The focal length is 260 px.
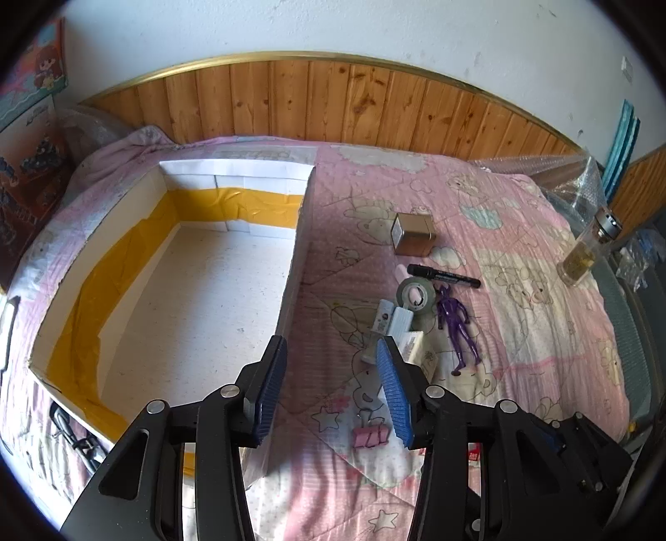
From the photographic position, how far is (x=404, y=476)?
188 millimetres

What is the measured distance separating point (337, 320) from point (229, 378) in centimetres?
13.8

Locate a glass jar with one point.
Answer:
(587,254)

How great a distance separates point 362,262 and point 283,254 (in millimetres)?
107

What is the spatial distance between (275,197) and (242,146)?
351 millimetres

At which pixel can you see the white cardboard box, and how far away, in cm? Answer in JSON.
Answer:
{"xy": [200, 287], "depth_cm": 29.9}

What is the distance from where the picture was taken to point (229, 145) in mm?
548

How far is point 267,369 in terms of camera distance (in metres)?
0.085

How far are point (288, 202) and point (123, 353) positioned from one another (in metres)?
0.287

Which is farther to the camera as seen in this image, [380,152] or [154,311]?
[380,152]

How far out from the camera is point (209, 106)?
1.580ft

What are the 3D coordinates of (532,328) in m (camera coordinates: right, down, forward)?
(0.313, 0.081, 0.300)

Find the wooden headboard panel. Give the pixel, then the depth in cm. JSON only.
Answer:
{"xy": [333, 100], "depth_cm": 50.2}

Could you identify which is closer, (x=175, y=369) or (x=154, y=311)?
(x=175, y=369)

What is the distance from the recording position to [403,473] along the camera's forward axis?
19.0 centimetres

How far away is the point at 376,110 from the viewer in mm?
520

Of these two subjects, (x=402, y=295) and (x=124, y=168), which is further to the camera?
(x=124, y=168)

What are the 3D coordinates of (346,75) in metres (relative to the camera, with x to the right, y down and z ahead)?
(0.039, -0.451, 0.450)

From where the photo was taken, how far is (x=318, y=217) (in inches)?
15.70

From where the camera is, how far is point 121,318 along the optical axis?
24.4 cm

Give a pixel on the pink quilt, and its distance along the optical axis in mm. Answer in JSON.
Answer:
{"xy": [520, 333], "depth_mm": 295}
